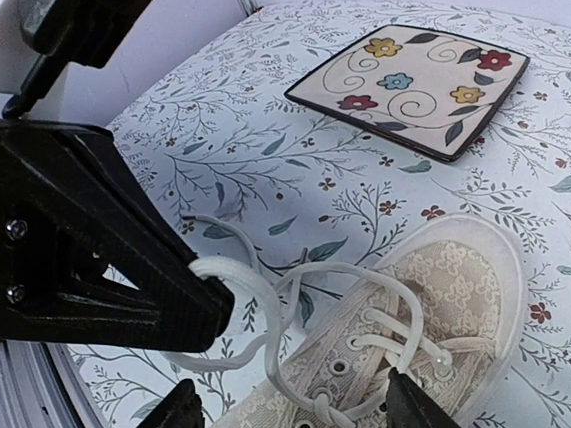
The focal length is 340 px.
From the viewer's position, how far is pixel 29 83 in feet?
0.277

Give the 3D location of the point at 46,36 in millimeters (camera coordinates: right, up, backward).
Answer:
(-67, 50, -70)

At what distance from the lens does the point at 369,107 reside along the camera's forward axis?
0.316 m

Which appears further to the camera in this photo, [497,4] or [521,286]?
[497,4]

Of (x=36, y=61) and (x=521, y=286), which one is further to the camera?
(x=521, y=286)

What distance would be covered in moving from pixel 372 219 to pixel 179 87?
433mm

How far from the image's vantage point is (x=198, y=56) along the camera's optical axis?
60.7 centimetres

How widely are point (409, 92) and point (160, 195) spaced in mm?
283

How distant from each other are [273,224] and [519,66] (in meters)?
0.308

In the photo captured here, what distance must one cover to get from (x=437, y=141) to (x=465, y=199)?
5.6cm

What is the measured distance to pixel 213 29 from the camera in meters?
0.710

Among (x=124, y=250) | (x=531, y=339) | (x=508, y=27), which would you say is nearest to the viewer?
(x=124, y=250)

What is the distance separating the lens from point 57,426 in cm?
21.1

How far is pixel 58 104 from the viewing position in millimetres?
113

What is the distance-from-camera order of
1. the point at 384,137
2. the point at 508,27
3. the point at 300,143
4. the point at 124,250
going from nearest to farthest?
the point at 124,250
the point at 384,137
the point at 300,143
the point at 508,27

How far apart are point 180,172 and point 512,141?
338mm

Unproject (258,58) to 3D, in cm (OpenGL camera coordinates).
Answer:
(-4.3, 24.5, -50.0)

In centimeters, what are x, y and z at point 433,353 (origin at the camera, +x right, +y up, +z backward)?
(6.3, -5.9, -12.8)

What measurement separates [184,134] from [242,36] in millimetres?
308

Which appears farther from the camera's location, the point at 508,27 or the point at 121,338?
the point at 508,27

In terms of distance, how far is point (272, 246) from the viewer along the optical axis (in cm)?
26.3

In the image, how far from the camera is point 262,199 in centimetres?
29.9

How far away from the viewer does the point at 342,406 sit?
12.3cm
